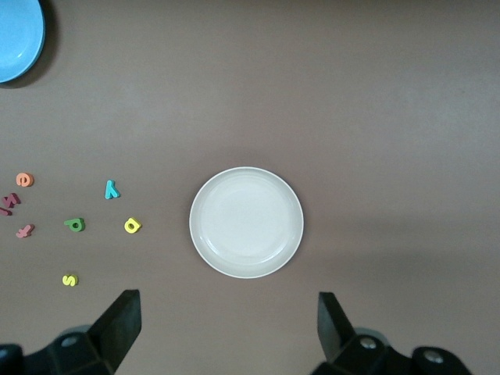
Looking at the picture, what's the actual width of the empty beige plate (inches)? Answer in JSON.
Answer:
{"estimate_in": 7.8}
